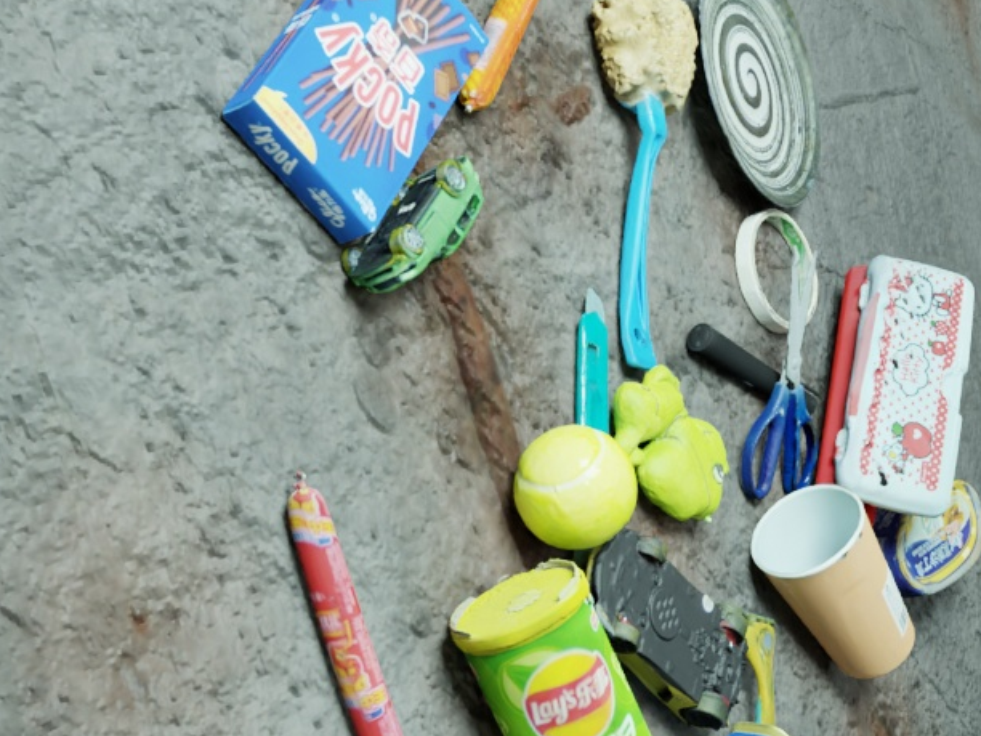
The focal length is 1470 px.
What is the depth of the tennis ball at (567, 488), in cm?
77.3
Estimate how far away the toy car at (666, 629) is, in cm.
83.5
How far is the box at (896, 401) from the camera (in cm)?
103.3
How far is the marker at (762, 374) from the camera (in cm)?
97.3
